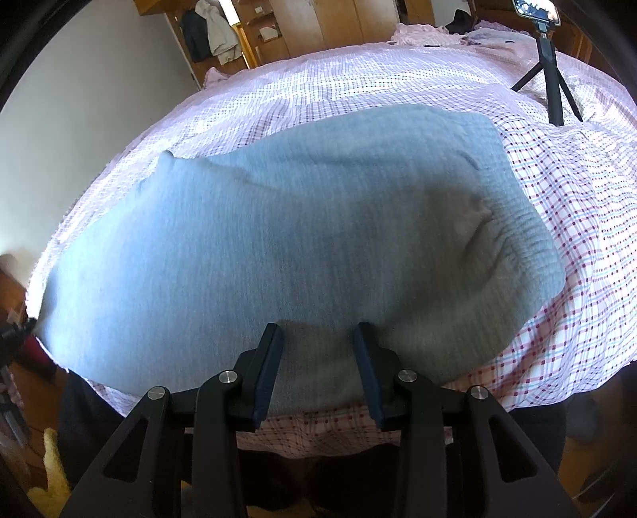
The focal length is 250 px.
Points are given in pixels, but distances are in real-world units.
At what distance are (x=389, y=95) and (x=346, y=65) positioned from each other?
0.820 ft

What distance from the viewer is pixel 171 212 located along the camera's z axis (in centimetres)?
16.3

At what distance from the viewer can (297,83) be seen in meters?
0.335

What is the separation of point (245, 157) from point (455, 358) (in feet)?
0.581

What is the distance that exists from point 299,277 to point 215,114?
1.442ft

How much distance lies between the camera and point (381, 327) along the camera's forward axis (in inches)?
3.84

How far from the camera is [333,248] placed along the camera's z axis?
0.114 metres

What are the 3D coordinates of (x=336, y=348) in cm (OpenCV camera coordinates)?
(0.8, 3.5, 10.3)

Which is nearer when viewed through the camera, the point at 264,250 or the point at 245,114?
the point at 264,250

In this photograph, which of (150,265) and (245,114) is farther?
(245,114)

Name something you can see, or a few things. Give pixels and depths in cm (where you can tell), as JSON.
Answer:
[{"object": "checked bed cover", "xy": [557, 191]}, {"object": "light-blue pants", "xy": [278, 238], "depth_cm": 12.6}]

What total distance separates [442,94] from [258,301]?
0.923 feet

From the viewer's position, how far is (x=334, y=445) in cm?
10.1

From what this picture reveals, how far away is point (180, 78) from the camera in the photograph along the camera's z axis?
214.6cm

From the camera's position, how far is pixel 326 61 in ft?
1.590

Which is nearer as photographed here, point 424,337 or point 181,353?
point 424,337

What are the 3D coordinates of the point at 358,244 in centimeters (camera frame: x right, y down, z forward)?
(1.8, -1.1, 11.0)

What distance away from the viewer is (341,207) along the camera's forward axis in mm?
119
